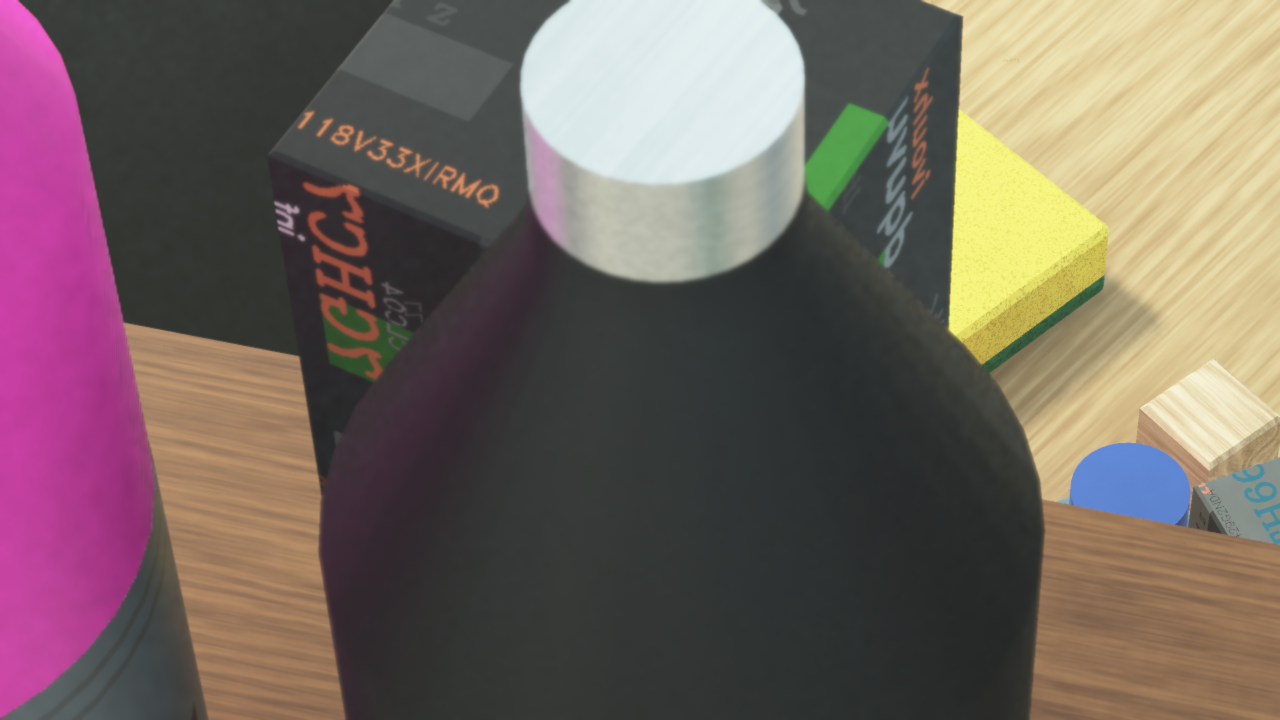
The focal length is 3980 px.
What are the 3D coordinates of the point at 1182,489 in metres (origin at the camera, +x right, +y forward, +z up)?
(0.136, 0.996, -0.032)

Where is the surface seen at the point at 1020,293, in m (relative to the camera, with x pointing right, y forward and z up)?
(0.113, 1.184, 0.020)

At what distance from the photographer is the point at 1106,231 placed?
1.199m

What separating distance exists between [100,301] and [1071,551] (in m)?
0.276

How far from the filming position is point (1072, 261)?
1193 millimetres

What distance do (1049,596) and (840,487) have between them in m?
0.318

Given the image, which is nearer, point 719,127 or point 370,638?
point 719,127

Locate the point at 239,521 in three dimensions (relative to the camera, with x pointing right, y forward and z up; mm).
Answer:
(-78, 773, -31)

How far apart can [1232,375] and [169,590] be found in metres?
0.616

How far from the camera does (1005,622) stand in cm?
46.7

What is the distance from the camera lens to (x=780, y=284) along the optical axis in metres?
0.432

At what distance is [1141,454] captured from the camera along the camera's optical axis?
100.3cm

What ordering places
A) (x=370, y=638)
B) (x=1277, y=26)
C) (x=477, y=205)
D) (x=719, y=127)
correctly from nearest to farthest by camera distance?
(x=719, y=127) < (x=370, y=638) < (x=477, y=205) < (x=1277, y=26)

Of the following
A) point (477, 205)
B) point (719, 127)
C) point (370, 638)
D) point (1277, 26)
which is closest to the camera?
point (719, 127)

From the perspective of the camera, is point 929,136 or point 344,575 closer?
point 344,575

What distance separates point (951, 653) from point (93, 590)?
152 mm

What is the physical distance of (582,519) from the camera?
441mm

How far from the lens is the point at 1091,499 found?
99.5 cm

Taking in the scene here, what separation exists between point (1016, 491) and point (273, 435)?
0.333 meters

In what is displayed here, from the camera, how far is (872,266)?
458mm

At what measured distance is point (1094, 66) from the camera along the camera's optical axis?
4.192 ft

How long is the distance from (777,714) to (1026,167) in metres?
0.777

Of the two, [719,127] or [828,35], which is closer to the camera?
[719,127]
